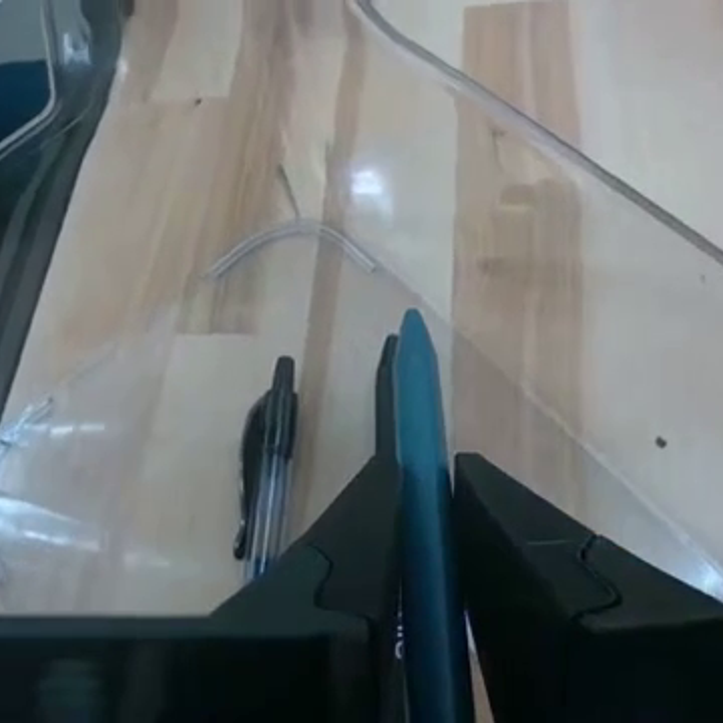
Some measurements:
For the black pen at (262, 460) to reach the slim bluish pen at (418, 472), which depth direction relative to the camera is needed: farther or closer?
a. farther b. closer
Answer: b
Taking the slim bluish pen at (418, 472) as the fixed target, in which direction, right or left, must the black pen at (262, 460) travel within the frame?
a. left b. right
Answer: b
